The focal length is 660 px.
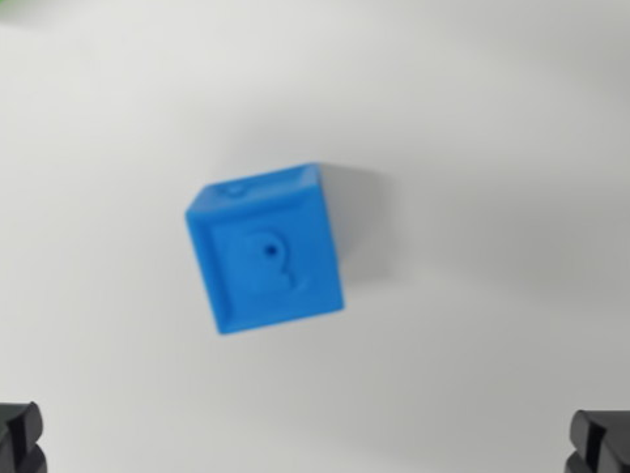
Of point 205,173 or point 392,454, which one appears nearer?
point 205,173

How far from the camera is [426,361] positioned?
0.330m

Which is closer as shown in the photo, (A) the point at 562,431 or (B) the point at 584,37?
(B) the point at 584,37

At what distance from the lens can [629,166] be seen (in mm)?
304

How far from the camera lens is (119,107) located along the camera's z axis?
0.971 feet

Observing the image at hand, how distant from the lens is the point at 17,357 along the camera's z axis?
32.9 cm

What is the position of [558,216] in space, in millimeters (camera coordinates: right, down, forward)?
(114, -9, 310)

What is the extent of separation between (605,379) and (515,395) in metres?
0.045

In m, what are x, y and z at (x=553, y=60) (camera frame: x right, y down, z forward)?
(0.104, -0.077, 0.291)

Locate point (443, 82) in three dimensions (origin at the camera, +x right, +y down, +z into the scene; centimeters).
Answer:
(5.7, -6.8, 29.3)

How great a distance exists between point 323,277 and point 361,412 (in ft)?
0.347

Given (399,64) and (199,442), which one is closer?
(399,64)

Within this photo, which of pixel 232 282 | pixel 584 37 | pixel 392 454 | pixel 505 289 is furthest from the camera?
pixel 392 454

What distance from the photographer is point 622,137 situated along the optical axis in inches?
11.81

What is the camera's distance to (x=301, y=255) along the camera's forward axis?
0.264 m

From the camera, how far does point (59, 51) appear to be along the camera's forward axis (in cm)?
29.0

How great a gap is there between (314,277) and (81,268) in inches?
4.80

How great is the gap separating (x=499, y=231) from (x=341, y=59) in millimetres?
108

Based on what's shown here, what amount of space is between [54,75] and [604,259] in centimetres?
26.5

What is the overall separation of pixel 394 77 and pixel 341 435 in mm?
181

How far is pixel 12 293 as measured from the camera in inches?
12.58

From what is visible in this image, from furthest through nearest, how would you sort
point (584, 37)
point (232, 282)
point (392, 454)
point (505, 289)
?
1. point (392, 454)
2. point (505, 289)
3. point (584, 37)
4. point (232, 282)

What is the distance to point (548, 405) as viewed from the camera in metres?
0.336
